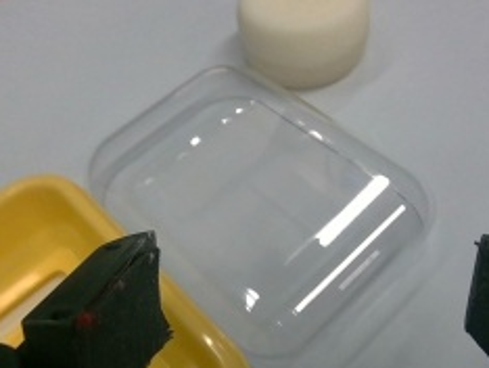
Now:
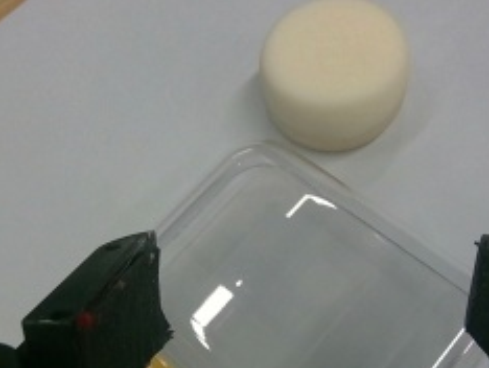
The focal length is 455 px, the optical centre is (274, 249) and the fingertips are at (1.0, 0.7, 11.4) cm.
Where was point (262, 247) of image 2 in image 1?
[226, 159]
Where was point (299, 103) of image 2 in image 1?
[266, 30]
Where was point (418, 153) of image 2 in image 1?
[379, 92]
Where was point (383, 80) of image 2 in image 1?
[344, 10]
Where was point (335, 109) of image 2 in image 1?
[298, 35]
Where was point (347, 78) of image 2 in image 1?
[311, 10]
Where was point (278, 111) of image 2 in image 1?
[250, 44]
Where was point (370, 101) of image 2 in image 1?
[332, 31]
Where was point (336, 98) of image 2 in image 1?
[299, 25]
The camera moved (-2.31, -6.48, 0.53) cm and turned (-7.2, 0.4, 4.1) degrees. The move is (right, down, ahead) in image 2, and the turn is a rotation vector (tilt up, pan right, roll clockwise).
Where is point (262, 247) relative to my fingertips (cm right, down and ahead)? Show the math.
Match in image 1: (226, 159)
Lens distortion: small
Without the rotation = (226, 159) rotated by (7.2, -0.4, -4.1) degrees = (213, 102)
Parallax in y = 102 - 247 = -145 px
Pixels from centre = 102 - 249 = -147 px
Depth = (focal length * move down - pixels from centre * move ahead) / parallax = (455 * (-6.48) - (-147) * 0.53) / (-145) = (-2948.4 - (-77.91)) / (-145) = -2870.49 / (-145) = 19.8 cm
Right of the camera = (x - centre x) * depth / focal length = (262 - 274) * 19.8 / 455 = -0.5 cm
Down from the camera = (y - centre y) * depth / focal length = (247 - 249) * 19.8 / 455 = -0.1 cm
From the fingertips = (right, down, depth) - fingertips = (-0.5, -0.1, 19.8) - (1.0, 0.7, 11.4) = (-1.5, -0.8, 8.4) cm
Between the fingers? no
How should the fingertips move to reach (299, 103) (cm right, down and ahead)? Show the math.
Match in image 1: (266, 30)
Lens distortion: small
Without the rotation = (266, 30) rotated by (7.2, -0.4, -4.1) degrees = (243, -44)
Parallax in y = -44 - 103 = -147 px
Pixels from centre = -44 - 249 = -293 px
Depth = (focal length * move down - pixels from centre * move ahead) / parallax = (455 * (-6.48) - (-293) * 0.53) / (-147) = (-2948.4 - (-155.29)) / (-147) = -2793.11 / (-147) = 19.0 cm
Right of the camera = (x - centre x) * depth / focal length = (299 - 274) * 19.0 / 455 = 1.0 cm
Down from the camera = (y - centre y) * depth / focal length = (103 - 249) * 19.0 / 455 = -6.1 cm
From the fingertips = (right, down, depth) - fingertips = (1.0, -6.1, 19.0) - (1.0, 0.7, 11.4) = (0.0, -6.8, 7.6) cm
Between the fingers? no
